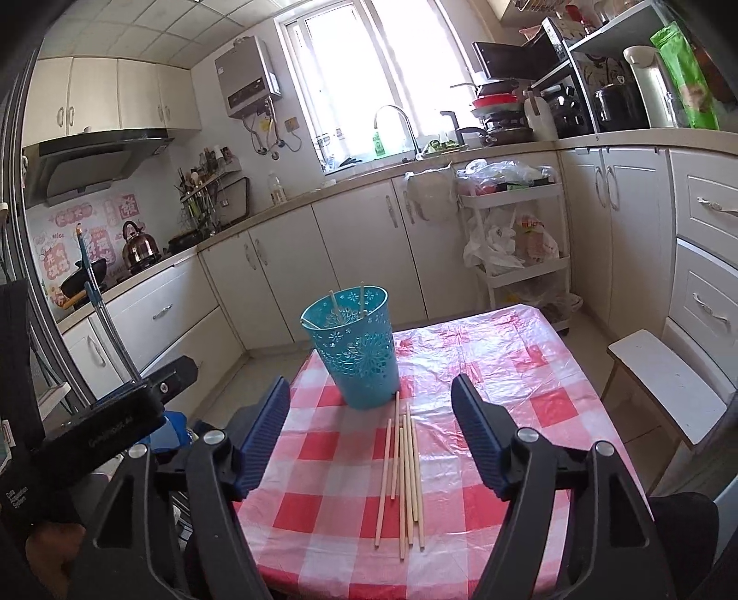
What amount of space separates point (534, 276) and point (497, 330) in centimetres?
55.5

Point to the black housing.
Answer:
[106, 429]

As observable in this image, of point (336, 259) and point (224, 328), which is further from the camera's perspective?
point (224, 328)

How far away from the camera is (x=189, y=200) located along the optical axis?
161.0cm

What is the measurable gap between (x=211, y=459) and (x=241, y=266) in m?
1.469

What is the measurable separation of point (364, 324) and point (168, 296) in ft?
4.083

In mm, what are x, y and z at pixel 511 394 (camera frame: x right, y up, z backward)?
(197, -119, -352)

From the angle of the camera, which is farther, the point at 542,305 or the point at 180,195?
the point at 180,195

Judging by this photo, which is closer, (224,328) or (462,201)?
(462,201)

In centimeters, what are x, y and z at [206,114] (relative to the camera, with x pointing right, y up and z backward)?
(-120.4, 142.8, -145.3)

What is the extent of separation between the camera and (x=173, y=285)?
3.823 feet

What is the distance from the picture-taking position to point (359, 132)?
1.516 m

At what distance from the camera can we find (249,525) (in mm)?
252

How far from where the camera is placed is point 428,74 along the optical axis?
1279mm

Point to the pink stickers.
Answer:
[104,240]

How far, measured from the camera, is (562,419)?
0.899ft

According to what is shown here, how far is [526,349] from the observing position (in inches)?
16.48

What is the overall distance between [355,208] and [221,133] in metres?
1.316

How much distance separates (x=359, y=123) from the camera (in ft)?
4.900
